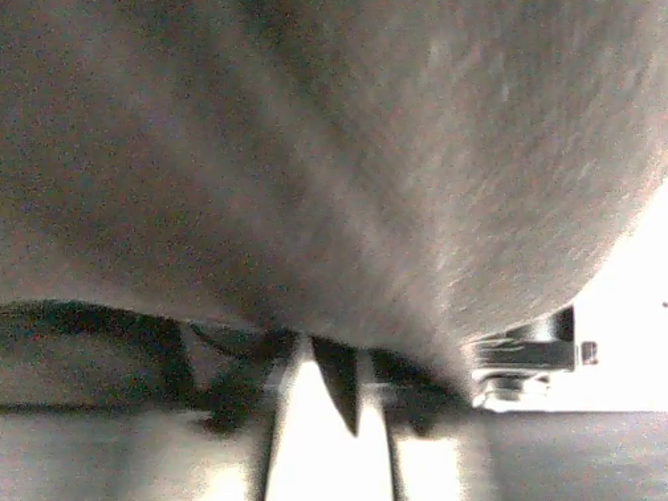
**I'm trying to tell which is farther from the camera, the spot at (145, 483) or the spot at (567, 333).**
spot at (567, 333)

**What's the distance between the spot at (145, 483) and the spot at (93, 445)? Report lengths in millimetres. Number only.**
4

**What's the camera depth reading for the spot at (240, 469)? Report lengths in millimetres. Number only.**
46

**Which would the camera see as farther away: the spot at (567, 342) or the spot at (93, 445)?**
spot at (567, 342)

